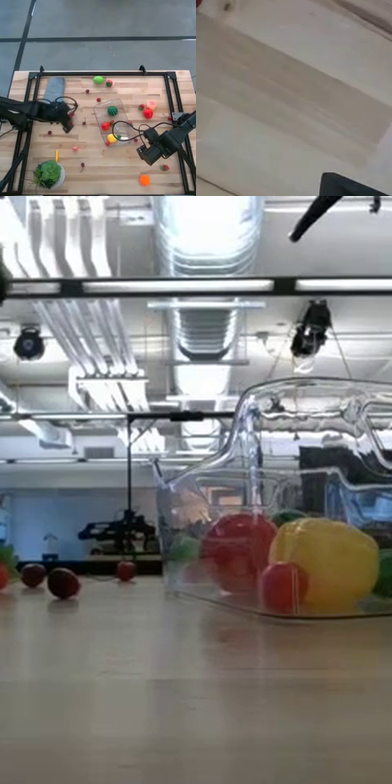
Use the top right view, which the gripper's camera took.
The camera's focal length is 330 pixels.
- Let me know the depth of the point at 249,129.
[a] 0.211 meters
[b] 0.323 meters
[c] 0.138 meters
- a
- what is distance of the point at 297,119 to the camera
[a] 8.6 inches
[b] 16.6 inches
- a
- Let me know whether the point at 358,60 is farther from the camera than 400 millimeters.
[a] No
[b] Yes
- a
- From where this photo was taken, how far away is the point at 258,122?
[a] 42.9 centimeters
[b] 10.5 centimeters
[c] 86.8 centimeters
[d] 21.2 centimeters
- d
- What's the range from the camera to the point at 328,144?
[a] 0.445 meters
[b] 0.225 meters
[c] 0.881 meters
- b
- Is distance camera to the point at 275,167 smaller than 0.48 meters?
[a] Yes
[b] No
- a
